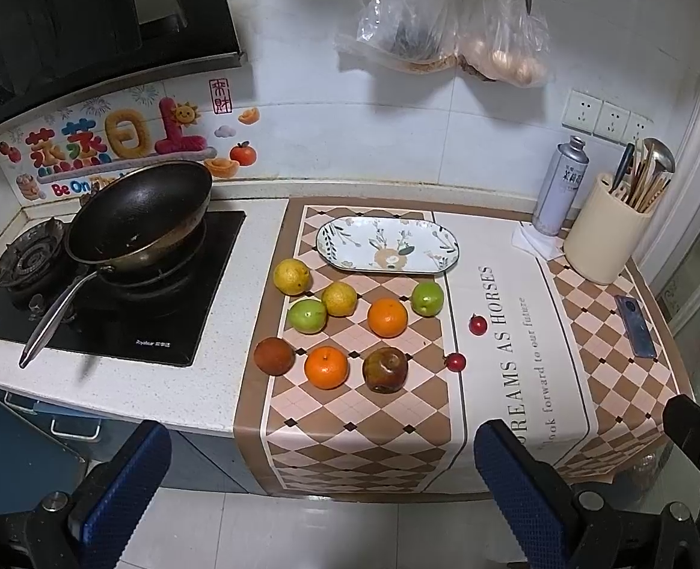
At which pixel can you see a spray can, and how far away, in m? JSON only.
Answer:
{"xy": [560, 186], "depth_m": 0.706}

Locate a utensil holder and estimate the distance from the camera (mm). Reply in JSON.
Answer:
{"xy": [605, 243], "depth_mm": 633}

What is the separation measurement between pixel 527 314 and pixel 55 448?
1386mm

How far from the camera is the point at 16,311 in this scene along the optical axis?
1.973 feet

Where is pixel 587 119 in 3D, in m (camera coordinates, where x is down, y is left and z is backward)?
(-0.382, -0.541, -0.648)

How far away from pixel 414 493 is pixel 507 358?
350 millimetres

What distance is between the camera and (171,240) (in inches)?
21.66

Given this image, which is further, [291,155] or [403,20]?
[291,155]

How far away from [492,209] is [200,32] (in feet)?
2.431

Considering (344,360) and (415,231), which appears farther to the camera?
(415,231)

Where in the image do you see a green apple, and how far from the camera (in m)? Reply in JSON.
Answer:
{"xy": [427, 298], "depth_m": 0.596}

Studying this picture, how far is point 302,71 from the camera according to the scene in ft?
2.092

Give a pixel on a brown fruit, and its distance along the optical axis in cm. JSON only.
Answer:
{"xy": [274, 355], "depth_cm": 51.7}

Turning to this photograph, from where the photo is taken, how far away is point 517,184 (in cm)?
81.0

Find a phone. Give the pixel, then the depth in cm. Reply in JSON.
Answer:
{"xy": [636, 325], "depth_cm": 61.1}

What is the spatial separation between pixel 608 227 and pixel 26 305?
1.289 m

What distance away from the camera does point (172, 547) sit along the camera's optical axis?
0.890 m

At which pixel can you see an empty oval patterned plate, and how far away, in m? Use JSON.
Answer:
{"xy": [386, 244], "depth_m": 0.736}

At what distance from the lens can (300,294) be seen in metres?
0.647

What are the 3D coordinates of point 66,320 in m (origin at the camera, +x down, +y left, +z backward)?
(0.061, 0.570, -0.581)

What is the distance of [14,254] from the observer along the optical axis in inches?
26.82

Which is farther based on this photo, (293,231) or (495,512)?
(495,512)

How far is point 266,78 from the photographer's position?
0.645 meters
